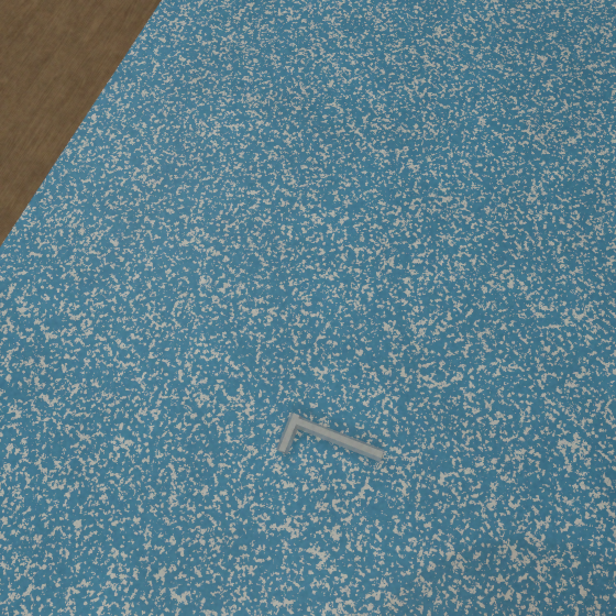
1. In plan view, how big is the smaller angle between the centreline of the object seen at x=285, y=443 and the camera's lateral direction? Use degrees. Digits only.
22
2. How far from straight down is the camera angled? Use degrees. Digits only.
21
